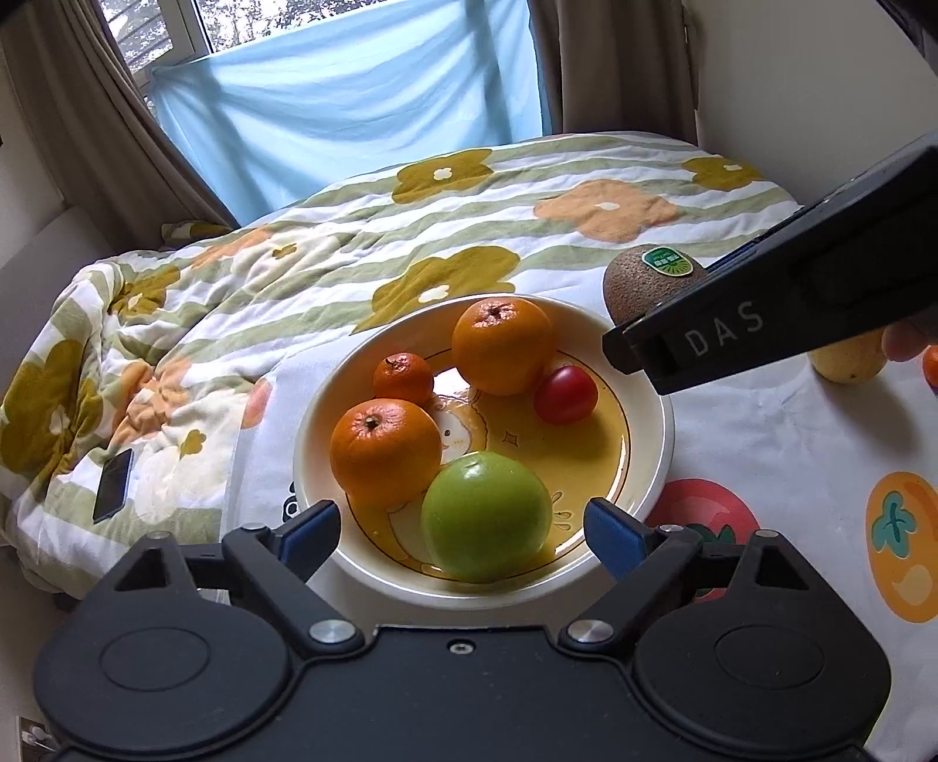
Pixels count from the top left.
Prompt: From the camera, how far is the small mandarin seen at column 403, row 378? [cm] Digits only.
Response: 24.8

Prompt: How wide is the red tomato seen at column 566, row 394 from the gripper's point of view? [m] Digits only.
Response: 0.035

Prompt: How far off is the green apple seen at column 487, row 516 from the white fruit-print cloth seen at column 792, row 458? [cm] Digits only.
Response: 18.1

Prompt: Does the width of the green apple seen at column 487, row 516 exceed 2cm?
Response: yes

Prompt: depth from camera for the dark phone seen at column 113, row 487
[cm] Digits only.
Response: 54.0

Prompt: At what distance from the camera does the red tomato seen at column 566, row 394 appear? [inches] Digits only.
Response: 8.8

